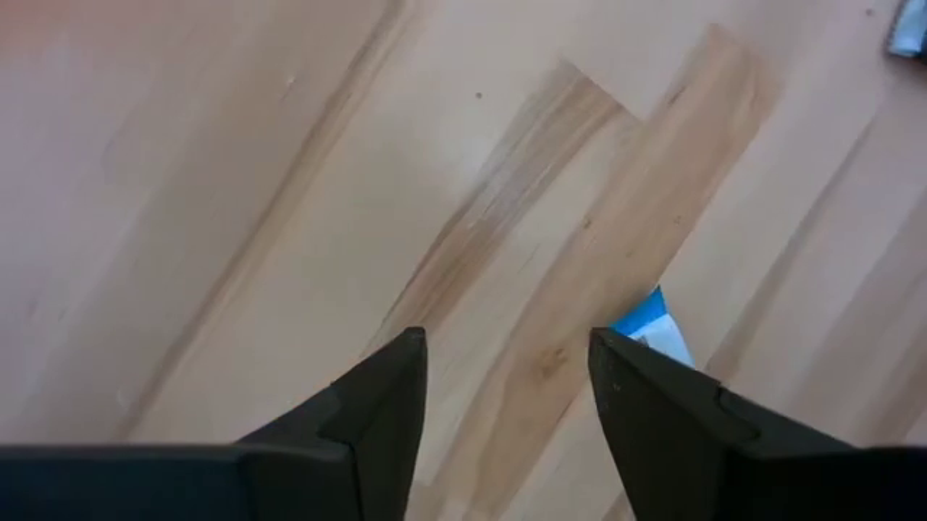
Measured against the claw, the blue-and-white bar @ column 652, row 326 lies right.
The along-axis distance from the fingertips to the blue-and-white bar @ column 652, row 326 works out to three inches.
